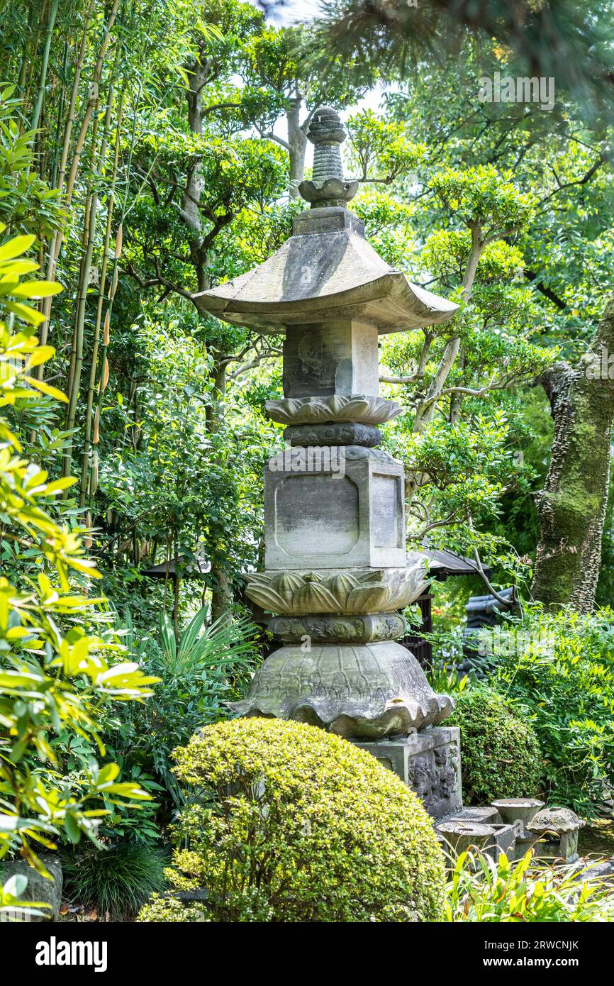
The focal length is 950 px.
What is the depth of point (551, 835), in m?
4.676
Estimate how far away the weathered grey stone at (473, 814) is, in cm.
471.1
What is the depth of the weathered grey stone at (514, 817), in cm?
477.7
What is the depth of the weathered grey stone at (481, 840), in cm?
419.9
